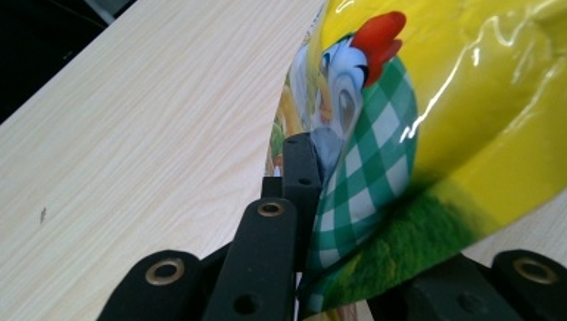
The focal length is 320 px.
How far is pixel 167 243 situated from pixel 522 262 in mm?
199

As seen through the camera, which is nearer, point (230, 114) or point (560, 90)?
point (560, 90)

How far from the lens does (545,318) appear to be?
4.9 centimetres

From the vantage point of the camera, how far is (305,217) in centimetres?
8.8

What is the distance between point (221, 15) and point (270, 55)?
0.341 ft

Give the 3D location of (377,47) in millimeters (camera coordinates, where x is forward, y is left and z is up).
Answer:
(63, -19, 22)

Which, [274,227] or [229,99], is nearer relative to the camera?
[274,227]

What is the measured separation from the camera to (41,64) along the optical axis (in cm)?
147.2

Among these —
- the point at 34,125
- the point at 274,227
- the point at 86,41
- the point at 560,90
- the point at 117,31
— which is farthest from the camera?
the point at 86,41

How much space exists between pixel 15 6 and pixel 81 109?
1.462m

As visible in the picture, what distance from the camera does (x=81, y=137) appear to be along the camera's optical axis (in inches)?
12.61

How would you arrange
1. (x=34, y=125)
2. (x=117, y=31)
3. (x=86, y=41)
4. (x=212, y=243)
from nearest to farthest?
(x=212, y=243), (x=34, y=125), (x=117, y=31), (x=86, y=41)

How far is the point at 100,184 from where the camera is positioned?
10.69 inches

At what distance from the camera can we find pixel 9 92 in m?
1.443

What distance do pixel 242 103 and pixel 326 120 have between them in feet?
0.560

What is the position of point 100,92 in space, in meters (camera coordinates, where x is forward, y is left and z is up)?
(0.353, 0.198, 0.074)

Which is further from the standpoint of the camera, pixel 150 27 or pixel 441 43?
pixel 150 27

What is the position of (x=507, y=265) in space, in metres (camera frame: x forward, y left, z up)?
(0.060, -0.044, -0.020)

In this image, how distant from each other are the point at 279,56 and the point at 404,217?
0.227 metres

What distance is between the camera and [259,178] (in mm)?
209

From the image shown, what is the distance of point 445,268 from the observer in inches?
2.35

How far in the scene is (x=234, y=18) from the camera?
0.320 m

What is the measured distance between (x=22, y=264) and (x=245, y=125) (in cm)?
21.1
